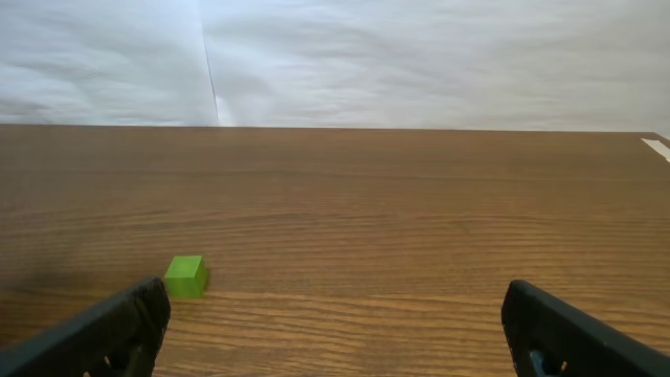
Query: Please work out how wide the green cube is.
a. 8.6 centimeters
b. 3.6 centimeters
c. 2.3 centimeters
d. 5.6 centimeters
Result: b
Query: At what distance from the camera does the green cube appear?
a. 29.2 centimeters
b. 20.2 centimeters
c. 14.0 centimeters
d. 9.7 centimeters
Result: a
